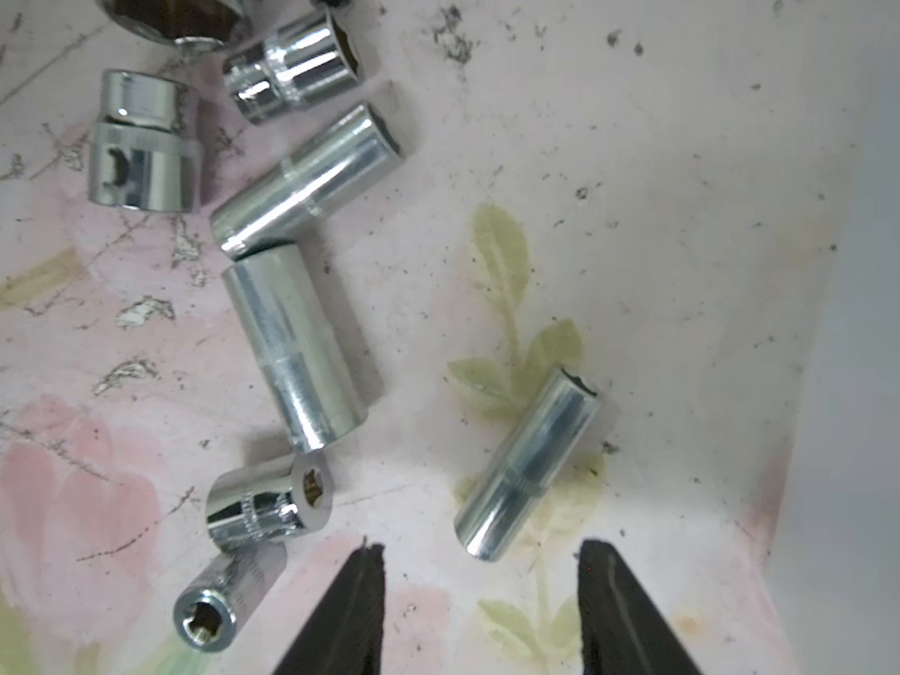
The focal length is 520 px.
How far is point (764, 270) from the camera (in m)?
0.126
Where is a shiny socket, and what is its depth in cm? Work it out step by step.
Location: (527, 464)
Endpoints: (468, 552), (582, 380)
Size in pixels = √((582 - 468)² + (552 - 380)²) = 206 px
True size ≈ 5.2 cm
Depth = focal length × true size / size in pixels = 520 × 5.2 / 206 = 13.1 cm
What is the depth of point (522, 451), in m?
0.130
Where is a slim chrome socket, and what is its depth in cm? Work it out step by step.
Location: (270, 286)
Endpoints: (256, 252), (334, 440)
Size in pixels = √((334 - 256)² + (440 - 252)²) = 204 px
True size ≈ 4.6 cm
Depth = focal length × true size / size in pixels = 520 × 4.6 / 204 = 11.7 cm
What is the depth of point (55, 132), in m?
0.145
